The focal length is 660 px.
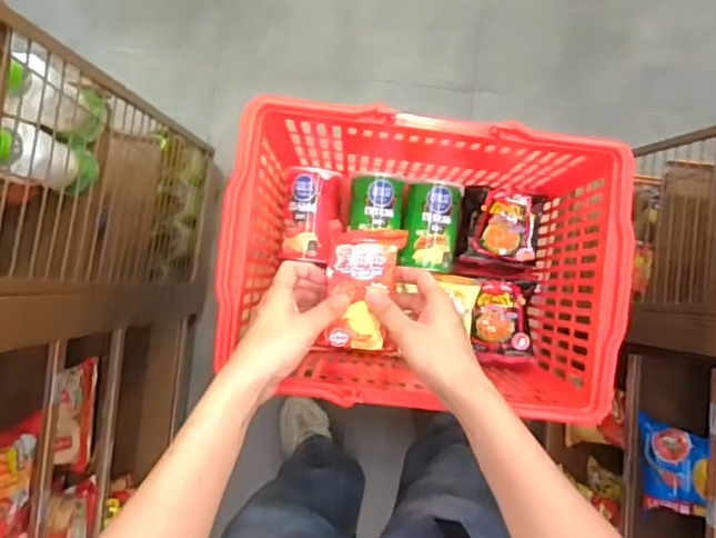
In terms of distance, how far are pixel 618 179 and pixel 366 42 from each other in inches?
40.82

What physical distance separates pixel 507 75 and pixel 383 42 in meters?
0.33

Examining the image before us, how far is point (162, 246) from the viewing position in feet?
4.06

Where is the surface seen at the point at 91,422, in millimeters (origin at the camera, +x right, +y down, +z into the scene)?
(-456, 263, 1132)

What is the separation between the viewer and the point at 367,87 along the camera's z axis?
1577 millimetres

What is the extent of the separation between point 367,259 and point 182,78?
114.6cm

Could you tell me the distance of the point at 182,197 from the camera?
123.8 cm

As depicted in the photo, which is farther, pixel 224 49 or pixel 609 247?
pixel 224 49

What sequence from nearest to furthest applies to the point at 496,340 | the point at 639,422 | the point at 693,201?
the point at 496,340
the point at 693,201
the point at 639,422

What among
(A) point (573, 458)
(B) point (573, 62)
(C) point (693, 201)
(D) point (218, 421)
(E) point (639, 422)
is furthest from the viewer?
(B) point (573, 62)

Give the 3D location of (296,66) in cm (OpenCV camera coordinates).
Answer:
(-14.7, -48.7, 159.0)

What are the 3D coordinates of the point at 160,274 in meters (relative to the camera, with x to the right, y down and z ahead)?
(-0.373, 0.009, 1.247)

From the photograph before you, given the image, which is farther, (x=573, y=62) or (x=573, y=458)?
(x=573, y=62)

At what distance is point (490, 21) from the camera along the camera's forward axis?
5.321 feet

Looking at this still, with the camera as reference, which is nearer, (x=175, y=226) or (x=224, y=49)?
(x=175, y=226)

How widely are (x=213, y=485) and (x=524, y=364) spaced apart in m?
0.46

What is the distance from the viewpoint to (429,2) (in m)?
1.56

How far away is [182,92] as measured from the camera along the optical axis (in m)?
1.59

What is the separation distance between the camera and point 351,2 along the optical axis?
1.58 meters

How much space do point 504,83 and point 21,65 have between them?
1.28 meters

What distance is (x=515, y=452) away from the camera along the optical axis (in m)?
0.52

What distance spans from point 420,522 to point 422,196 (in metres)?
0.39

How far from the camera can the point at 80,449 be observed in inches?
44.07
